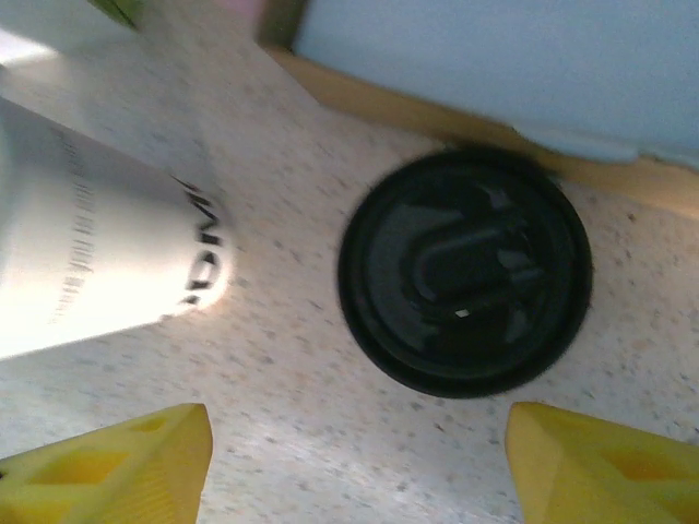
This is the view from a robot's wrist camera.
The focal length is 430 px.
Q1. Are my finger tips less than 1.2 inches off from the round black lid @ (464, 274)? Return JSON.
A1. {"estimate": false}

